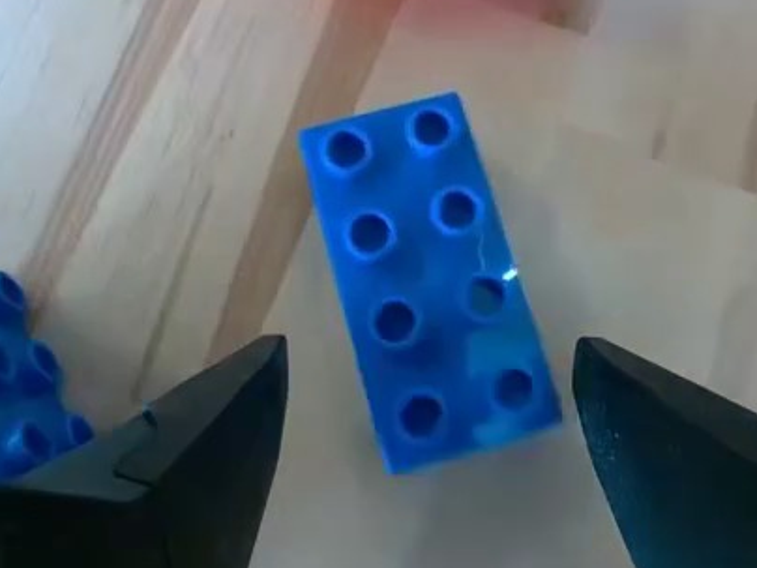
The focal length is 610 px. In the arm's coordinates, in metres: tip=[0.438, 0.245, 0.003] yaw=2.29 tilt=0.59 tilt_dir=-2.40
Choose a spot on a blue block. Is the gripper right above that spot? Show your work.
Blue block: pixel (428, 280)
Going straight down, the gripper lands at: (442, 368)
Offset right in the image ≈ -0.003 m
Offset up in the image ≈ 0.015 m
Image right, in the arm's axes = (cos(yaw), sin(yaw)) = (cos(2.29), sin(2.29)) = (-0.659, 0.752)
Image up, in the arm's axes = (-sin(yaw), cos(yaw)) = (-0.752, -0.659)
Move = offset right · image right + offset up · image up = -0.003 · (-0.659, 0.752) + 0.015 · (-0.752, -0.659) = (-0.009, -0.012) m
New position = tip + move = (0.438, 0.245) + (-0.009, -0.012) = (0.429, 0.233) m
Length of the move = √((-0.009)² + (-0.012)²) = 0.015 m
Lined up (within 0.02 m)? 0.015 < 0.02, so yes
